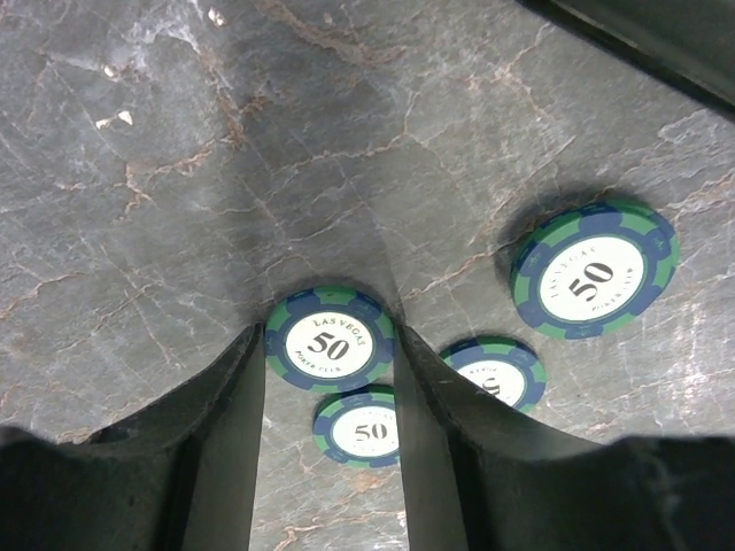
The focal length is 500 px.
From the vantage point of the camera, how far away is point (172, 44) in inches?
4.10

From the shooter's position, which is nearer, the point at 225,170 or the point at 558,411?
the point at 225,170

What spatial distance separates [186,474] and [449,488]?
3.5 cm

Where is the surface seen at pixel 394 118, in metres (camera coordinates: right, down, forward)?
(0.006, -0.036, 0.116)

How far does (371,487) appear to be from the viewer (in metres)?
0.194

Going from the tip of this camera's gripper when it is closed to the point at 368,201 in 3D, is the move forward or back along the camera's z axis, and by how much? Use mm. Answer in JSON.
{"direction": "back", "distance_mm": 22}

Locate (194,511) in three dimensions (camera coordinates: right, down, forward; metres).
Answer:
(-0.022, 0.030, 0.062)

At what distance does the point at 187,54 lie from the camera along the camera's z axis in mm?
106

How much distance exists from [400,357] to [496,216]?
0.146 ft

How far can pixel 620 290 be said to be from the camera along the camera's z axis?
5.33 inches

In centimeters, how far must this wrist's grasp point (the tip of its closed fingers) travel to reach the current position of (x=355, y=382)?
1.6

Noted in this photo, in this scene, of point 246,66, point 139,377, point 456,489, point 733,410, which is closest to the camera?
point 456,489

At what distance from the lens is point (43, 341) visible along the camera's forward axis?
0.481 feet

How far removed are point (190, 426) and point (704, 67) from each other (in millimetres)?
110

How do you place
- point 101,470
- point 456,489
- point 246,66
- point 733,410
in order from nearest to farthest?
point 101,470 < point 456,489 < point 246,66 < point 733,410

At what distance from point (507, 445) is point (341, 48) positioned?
8.6 centimetres

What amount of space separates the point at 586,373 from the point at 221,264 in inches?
4.75

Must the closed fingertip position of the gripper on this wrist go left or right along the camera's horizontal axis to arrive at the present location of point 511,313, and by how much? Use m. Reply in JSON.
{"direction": "right", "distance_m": 0.054}

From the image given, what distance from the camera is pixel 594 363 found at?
0.163 metres

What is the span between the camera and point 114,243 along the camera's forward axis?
0.426ft

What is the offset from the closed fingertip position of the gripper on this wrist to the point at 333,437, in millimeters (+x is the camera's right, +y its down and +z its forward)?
(-1, 38, 24)

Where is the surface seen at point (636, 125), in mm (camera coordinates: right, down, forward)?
(63, -35, 121)

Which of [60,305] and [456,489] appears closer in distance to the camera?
[456,489]

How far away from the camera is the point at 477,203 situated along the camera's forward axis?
0.129m

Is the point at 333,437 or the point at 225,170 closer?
the point at 225,170

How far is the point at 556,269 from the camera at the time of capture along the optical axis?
133 millimetres

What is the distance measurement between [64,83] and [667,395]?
0.657 feet
